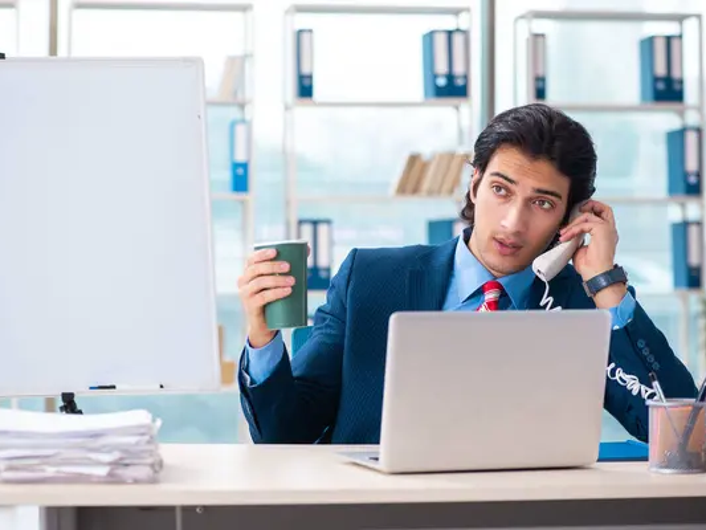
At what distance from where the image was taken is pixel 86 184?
2.12 meters

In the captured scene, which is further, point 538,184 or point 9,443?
point 538,184

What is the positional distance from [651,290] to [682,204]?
0.40 meters

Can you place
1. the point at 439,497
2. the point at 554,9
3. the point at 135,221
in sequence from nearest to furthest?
the point at 439,497, the point at 135,221, the point at 554,9

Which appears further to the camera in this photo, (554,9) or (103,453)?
(554,9)

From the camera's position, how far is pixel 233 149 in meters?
4.88

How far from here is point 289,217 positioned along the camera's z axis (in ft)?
16.3

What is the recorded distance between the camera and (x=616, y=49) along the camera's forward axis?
18.6 ft

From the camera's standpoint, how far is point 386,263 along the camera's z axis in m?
2.33

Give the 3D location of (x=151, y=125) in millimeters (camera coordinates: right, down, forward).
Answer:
(-355, -247, 2143)

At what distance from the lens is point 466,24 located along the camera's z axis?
16.8 ft

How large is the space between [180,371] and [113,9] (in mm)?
3258

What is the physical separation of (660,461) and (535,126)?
795mm

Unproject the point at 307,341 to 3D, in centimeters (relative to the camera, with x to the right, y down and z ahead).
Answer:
(-9, 15, 236)

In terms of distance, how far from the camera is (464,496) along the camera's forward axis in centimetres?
148

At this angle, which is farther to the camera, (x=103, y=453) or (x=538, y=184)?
(x=538, y=184)

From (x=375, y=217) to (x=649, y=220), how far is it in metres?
1.33

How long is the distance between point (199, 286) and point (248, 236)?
2.88 meters

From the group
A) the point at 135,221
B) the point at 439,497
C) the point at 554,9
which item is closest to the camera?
the point at 439,497

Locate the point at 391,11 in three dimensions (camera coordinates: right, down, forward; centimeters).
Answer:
(16, -108, 518)

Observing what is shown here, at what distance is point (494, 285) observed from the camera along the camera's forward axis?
227 centimetres

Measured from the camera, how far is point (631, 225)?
569 cm
